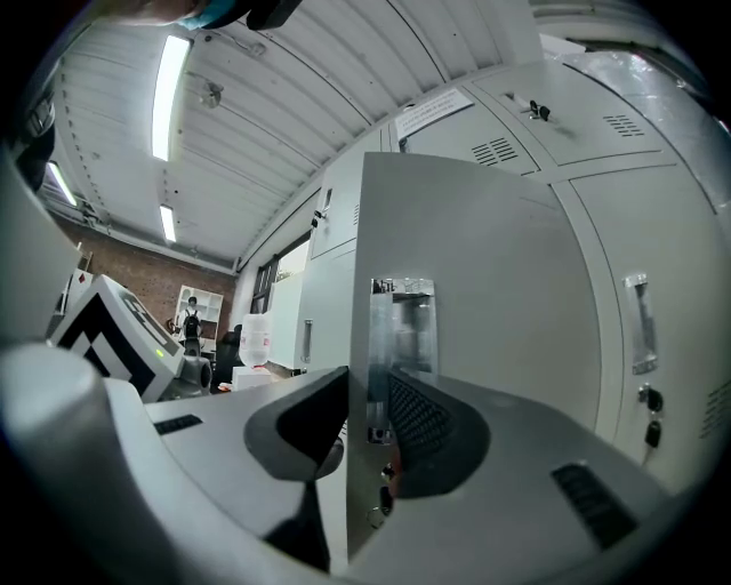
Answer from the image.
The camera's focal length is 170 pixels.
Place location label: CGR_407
Can you tell how far point (338, 270) is from the camera? Tell me briefly. Point (338, 270) is at a depth of 15.6 in.
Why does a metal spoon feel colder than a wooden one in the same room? Metal conducts heat away from your hand faster than wood does, so it feels colder even at the same temperature.
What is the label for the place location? CGR_407
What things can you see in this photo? There are grey metal lockers with handles and keys, a dark-tipped gripper, ceiling lights, a large clear water bottle, a black-and-white patterned marker and a brick wall.
In terms of distance from the camera, does point (371, 190) exceed point (262, 274)? Yes or no? no
Can you tell how far the chrome handle plate at (400, 325) is from the camera? Use a full sentence. The distance between the lens and the chrome handle plate at (400, 325) is 4.5 in.
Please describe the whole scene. A gripper with dark textured tips is in front of a bank of pale grey metal lockers, one of which has its door swung open. Behind it is a room with a white ribbed ceiling, long bright lights and a brick wall. A person stands in the distance near some white shelves.
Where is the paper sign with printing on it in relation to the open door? The sign is above the open locker door, on the upper part of the lockers.
